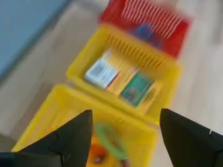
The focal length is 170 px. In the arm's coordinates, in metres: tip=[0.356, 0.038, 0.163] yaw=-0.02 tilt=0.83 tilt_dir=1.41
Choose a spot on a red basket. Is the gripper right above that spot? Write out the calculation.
Red basket: pixel (146, 18)
Spot straight below the gripper: (106, 146)
Offset right in the image ≈ 0.082 m
Offset up in the image ≈ 0.260 m
Image right, in the arm's axes = (cos(yaw), sin(yaw)) = (cos(-0.02), sin(-0.02)) = (1.000, -0.020)
Image up, in the arm's axes = (-sin(yaw), cos(yaw)) = (0.020, 1.000)
Move = offset right × image right + offset up × image up = 0.082 × (1.000, -0.020) + 0.260 × (0.020, 1.000) = (0.087, 0.258) m
Goal = tip + move = (0.356, 0.038) + (0.087, 0.258) = (0.443, 0.296) m
Distance to move = √(0.087² + 0.258²) = 0.272 m
Lined up (within 0.02 m)? 0.272 ≥ 0.02, so no
